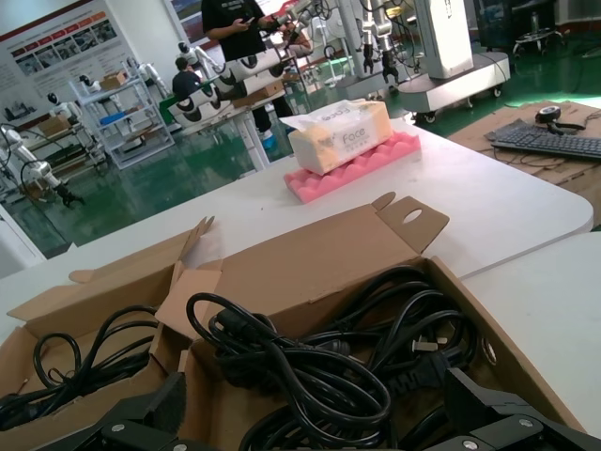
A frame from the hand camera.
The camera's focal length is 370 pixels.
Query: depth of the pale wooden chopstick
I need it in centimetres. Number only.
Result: no pale wooden chopstick in view
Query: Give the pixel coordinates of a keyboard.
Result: 549,142
